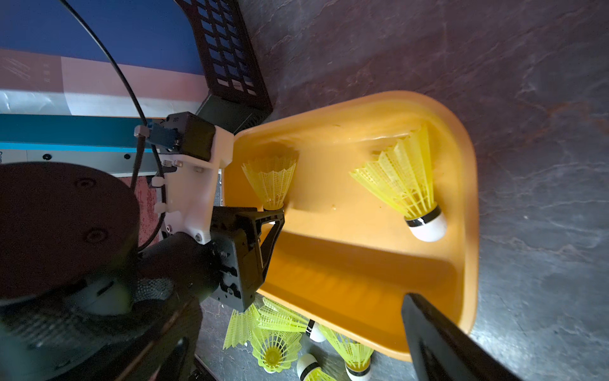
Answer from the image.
Of the right or left border of the picture, which does the gripped shuttlecock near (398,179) sit away from?
a. left b. right
a. left
Compared with panning right, does panning the camera left carry less or more chance of the gripped shuttlecock blocking the middle of the view?
a. more b. less
b. less
